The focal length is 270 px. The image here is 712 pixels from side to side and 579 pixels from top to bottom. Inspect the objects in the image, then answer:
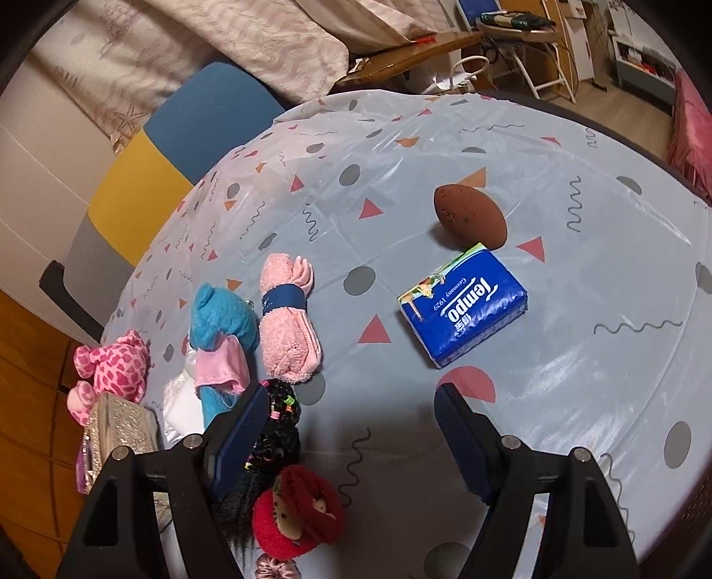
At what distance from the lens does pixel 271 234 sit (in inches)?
13.56

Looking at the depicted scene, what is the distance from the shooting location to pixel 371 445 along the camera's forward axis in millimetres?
169

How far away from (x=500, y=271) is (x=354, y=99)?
0.539m

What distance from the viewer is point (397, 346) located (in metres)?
0.194

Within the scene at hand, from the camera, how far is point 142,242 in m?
0.727

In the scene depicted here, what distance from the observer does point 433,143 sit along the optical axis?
27.6 centimetres

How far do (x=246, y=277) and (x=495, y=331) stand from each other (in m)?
0.291

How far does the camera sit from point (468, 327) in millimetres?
149

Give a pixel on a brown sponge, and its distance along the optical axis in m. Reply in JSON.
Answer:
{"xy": [469, 216], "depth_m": 0.172}

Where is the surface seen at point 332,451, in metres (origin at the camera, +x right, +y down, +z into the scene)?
(-0.013, 0.102, 0.180)

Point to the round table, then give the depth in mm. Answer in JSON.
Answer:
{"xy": [578, 356], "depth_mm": 124}

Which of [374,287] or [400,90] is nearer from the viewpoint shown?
[374,287]

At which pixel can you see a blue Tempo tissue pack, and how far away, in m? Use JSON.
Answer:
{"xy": [463, 307], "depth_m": 0.155}

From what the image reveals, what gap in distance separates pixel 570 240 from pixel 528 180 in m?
0.080

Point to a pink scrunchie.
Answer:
[276, 569]

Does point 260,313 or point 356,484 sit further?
point 260,313

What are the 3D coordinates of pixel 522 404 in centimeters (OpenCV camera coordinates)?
(10.3, 5.6, 13.2)

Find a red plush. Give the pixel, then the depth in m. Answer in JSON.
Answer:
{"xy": [302, 508], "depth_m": 0.127}

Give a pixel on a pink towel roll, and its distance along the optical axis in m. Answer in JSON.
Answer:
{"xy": [289, 321], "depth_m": 0.213}

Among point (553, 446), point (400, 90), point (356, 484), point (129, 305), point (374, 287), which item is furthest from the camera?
point (400, 90)

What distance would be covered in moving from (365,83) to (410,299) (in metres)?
0.680

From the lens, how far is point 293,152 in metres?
0.387

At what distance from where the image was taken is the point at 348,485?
16.1 centimetres
